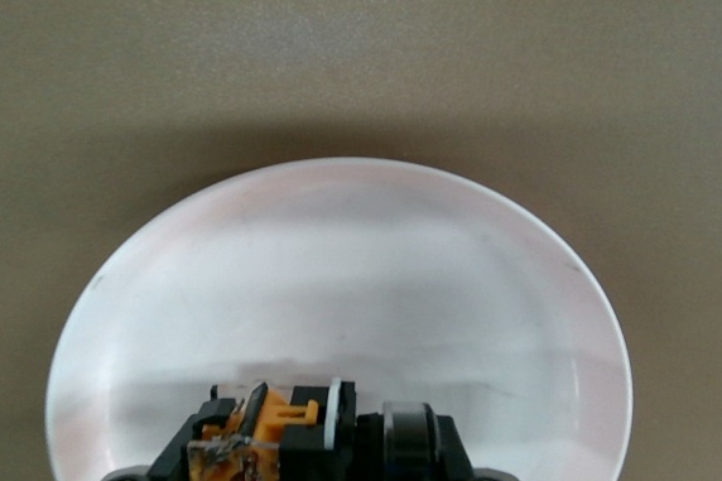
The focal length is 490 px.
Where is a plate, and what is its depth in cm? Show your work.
Pixel: (394, 277)
Endpoints: (65, 328), (620, 333)
Size in the image = √((620 − 65)² + (333 − 328)²) = 555 px
Real size ≈ 16.0 cm
Distance = focal length × real size / size in the image = 490 × 16.0 / 555 = 14.1 cm
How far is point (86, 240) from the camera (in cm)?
13.9
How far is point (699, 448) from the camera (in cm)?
17.3
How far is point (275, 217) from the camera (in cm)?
13.6
